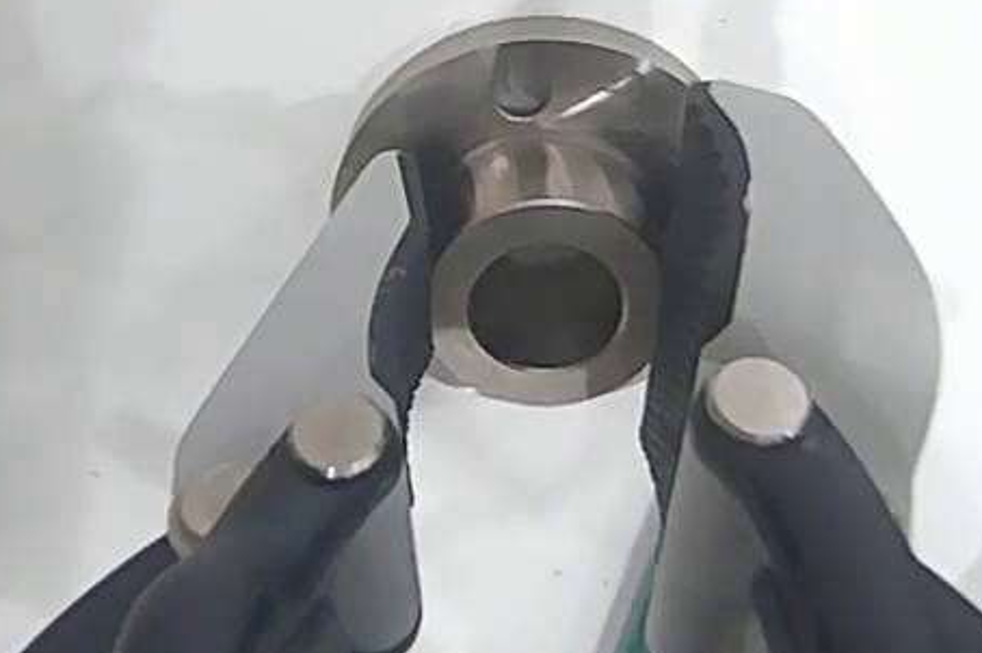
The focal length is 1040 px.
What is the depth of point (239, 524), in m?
0.08
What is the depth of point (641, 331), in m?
0.12
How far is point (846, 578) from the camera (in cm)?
7.1
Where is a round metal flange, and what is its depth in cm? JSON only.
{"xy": [543, 135], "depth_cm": 12.3}
